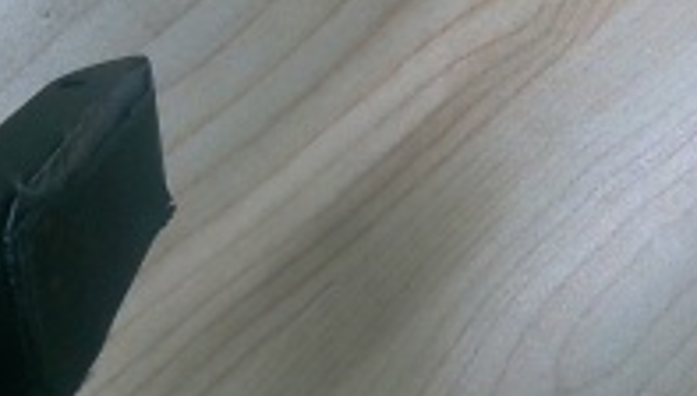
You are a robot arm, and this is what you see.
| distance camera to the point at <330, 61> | 145 mm |
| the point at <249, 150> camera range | 144 mm |
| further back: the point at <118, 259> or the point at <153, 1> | the point at <153, 1> |
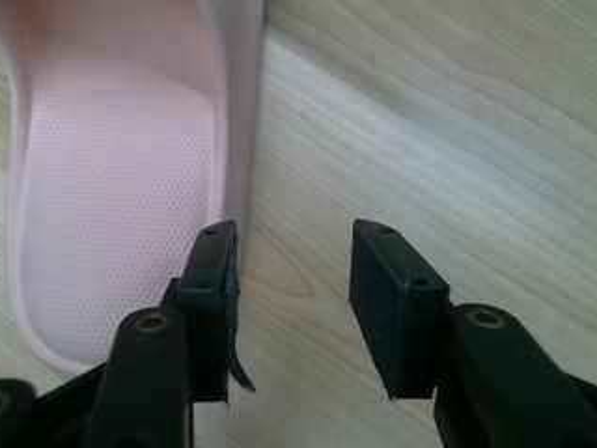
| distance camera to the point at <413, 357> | 78 mm |
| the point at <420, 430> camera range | 168 mm |
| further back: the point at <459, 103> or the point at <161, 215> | the point at <459, 103> |
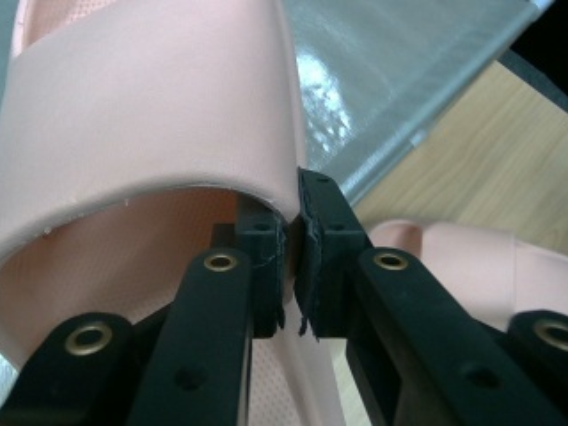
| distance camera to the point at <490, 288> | 320 mm |
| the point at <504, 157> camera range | 457 mm |
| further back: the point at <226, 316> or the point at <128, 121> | the point at <128, 121> |
